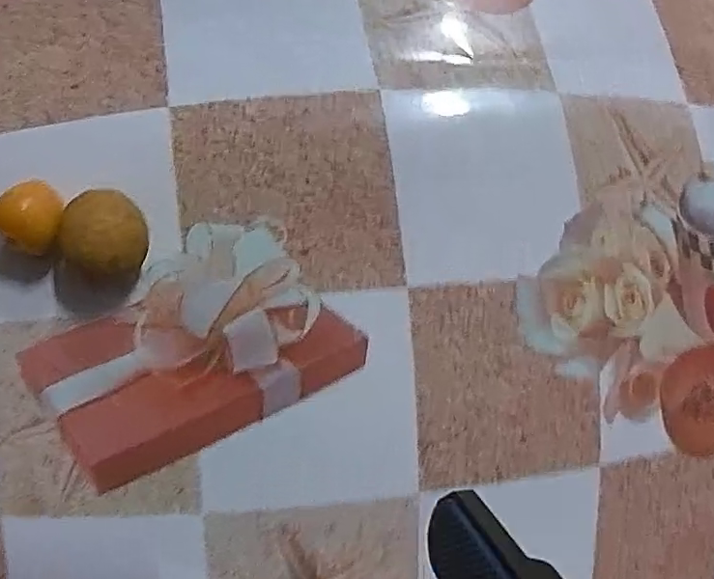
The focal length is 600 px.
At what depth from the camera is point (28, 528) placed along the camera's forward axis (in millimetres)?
155

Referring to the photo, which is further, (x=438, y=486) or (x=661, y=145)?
(x=661, y=145)

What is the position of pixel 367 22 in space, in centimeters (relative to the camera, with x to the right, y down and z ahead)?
(0.8, -9.0, 18.9)

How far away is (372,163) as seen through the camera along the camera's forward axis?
0.18 metres

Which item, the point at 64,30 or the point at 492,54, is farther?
the point at 492,54

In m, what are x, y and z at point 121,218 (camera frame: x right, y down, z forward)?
(-0.062, -0.020, 0.150)

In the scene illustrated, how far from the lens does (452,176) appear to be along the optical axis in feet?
0.62

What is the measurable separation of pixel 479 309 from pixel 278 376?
0.07 m

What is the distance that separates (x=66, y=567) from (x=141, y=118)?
0.15m

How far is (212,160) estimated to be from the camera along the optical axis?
0.18 metres

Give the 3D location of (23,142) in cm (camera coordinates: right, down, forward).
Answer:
(-10.4, -5.0, 16.6)

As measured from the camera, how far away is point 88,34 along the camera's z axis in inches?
6.84

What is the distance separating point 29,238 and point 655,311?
0.21 m

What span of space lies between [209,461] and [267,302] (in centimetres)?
5.1

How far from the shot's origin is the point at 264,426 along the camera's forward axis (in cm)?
17.2

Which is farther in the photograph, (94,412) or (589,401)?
(589,401)

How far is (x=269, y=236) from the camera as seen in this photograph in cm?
17.7

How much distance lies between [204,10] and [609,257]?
0.522 ft

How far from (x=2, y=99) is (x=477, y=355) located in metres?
0.18

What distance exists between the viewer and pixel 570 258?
19.3cm

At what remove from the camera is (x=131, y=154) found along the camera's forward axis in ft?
0.56
